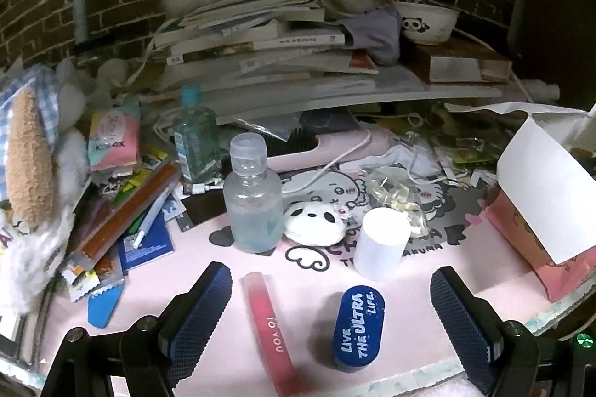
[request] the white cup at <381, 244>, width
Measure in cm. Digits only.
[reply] 3.8
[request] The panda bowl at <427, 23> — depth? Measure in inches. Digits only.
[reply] 13.7
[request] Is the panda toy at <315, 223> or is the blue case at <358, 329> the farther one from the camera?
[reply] panda toy
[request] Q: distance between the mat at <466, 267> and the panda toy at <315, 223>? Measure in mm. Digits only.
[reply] 156
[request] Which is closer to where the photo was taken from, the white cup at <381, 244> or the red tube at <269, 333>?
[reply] red tube
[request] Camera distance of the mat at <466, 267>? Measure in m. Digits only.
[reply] 0.250
